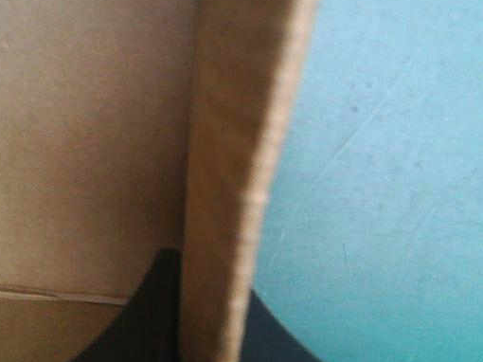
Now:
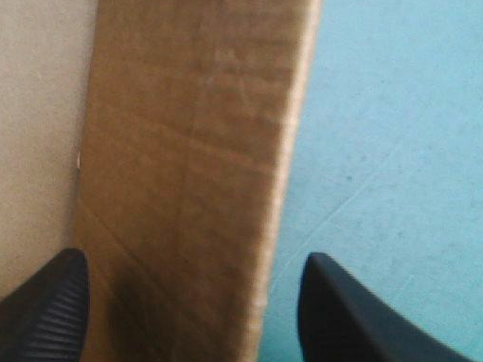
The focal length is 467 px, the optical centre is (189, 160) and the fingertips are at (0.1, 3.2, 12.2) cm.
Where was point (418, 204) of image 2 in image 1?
[434, 129]
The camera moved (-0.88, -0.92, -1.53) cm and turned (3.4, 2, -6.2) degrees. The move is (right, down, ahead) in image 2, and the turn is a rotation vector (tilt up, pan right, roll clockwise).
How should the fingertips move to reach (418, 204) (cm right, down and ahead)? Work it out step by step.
In image 1: (434, 129)
Lens distortion: small
Corrected for the turn = (434, 129) rotated by (-3.4, -2, 6.2) degrees = (414, 182)
Shift in y = 182 - 204 = -22 px
Pixels from centre = 182 - 160 = 22 px
Depth = (focal length · move down - pixels from centre · move ahead) / shift = (467 · (-0.92) - 22 · (-1.53)) / (-22) = (-429.64 - (-33.66)) / (-22) = -395.98 / (-22) = 18.0 cm
Right of the camera = (x - centre x) · depth / focal length = (418 - 189) · 18.0 / 467 = 8.8 cm
Down from the camera = (y - centre y) · depth / focal length = (204 - 160) · 18.0 / 467 = 1.7 cm
From the fingertips = (right, down, depth) - fingertips = (8.8, 1.7, 18.0) - (0.1, 3.2, 12.2) = (8.7, -1.5, 5.8) cm
Between the fingers? no
